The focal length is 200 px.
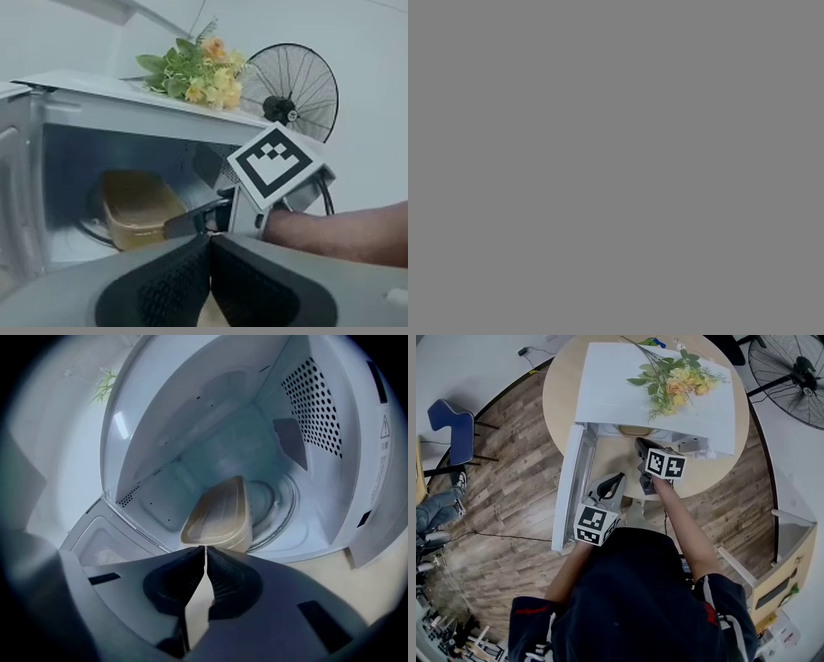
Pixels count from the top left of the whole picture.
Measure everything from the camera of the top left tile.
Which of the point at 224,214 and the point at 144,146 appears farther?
the point at 144,146

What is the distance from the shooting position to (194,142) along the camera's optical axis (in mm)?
478

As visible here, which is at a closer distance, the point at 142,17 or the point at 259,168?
the point at 259,168

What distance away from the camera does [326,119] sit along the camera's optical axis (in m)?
1.05

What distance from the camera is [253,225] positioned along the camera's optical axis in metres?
0.16

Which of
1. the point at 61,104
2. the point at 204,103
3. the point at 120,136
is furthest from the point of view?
the point at 120,136

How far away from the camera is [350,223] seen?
0.497 ft

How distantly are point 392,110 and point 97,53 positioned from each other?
2.15 m

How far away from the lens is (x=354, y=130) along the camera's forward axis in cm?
127.0

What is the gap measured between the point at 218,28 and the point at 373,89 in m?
1.41

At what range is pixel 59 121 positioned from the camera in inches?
6.05

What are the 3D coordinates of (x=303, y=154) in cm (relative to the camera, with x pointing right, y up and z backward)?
(8.7, 0.7, -16.3)

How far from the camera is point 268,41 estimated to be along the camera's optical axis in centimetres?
140.8

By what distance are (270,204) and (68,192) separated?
0.35 meters

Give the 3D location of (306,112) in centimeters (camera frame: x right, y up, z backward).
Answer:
(61.7, 29.9, -108.4)

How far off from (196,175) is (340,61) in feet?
4.96

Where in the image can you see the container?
[137, 207]

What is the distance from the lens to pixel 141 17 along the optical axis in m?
1.14
